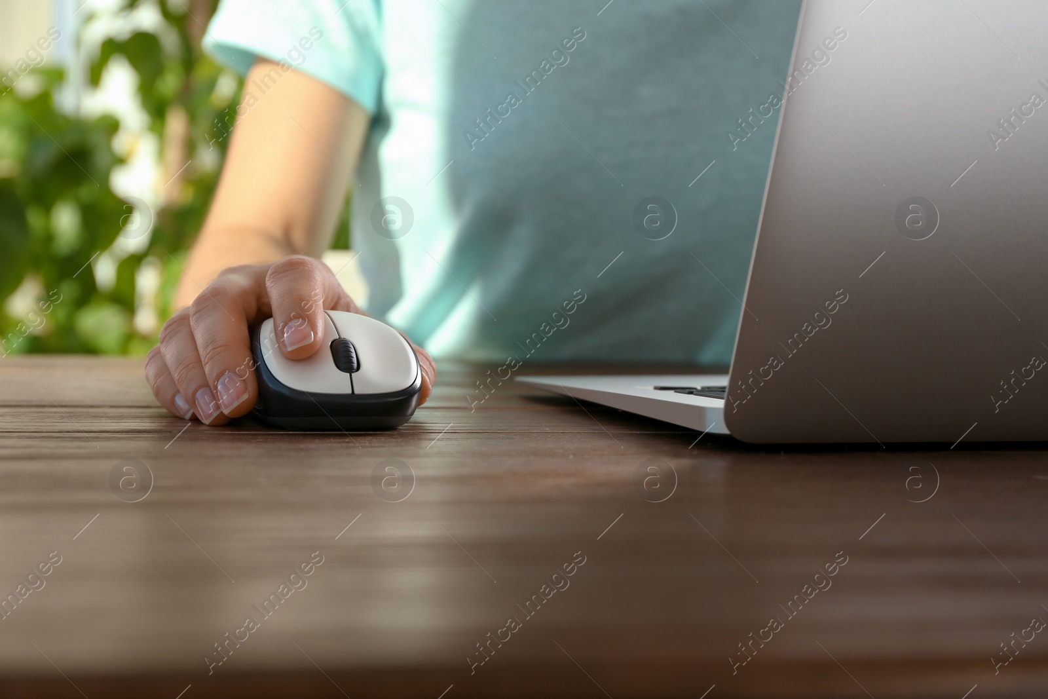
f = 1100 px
Question: gripper aperture needed for the computer mouse at (x=338, y=377)?
[A] 0.121 m
[B] 0.063 m
[C] 0.234 m
[D] 0.452 m
Answer: B

Question: How far is the computer mouse at (x=338, y=377) from me, looking through this camera?
[A] 0.418 m
[B] 0.754 m
Answer: A

